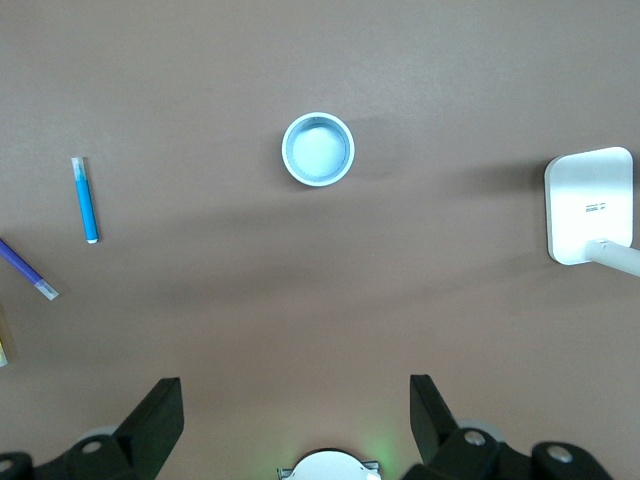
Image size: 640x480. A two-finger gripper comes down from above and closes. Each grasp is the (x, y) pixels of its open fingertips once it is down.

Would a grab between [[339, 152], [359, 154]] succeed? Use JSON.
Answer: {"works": true}

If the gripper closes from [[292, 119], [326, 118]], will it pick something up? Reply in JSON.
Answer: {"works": false, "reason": "finger_hits_object"}

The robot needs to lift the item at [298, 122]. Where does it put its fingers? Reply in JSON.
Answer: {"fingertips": [[295, 112], [308, 133]]}

